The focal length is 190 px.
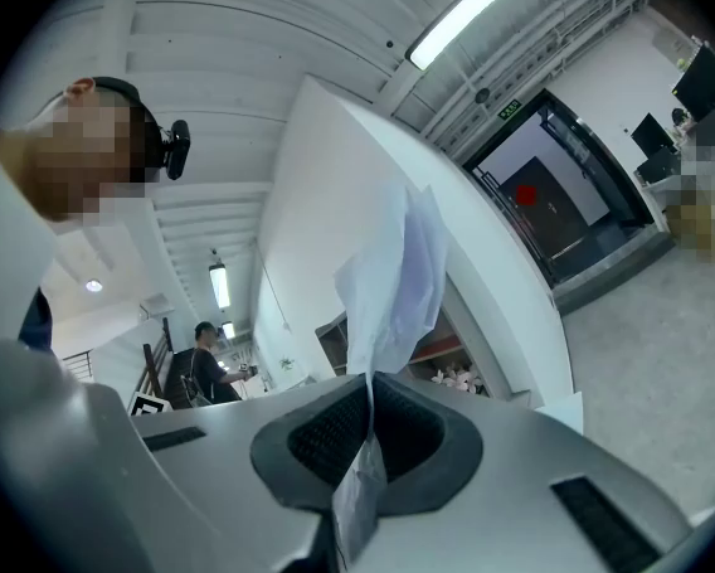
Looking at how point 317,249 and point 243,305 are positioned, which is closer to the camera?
point 317,249

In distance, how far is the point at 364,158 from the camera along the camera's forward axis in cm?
75.1

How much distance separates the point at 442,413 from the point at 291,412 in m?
0.059

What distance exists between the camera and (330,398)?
0.079 meters

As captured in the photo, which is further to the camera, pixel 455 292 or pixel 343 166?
pixel 343 166

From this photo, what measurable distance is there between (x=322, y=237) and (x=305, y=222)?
0.251 metres

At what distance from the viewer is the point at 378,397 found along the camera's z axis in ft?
0.318

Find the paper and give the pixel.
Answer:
[394,278]

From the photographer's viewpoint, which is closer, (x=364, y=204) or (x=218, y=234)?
(x=364, y=204)

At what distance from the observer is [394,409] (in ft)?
0.277

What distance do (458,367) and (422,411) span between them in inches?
26.94

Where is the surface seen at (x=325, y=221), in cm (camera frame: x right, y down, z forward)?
(-19.2, -38.2, 107.8)

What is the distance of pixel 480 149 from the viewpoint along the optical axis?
2159 mm

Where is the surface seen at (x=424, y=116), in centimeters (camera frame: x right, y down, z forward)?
(71.9, -192.7, 161.9)

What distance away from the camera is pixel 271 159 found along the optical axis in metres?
1.481

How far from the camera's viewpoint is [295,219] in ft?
4.532

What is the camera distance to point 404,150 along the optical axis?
0.821 metres

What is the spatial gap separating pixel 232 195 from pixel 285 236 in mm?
786
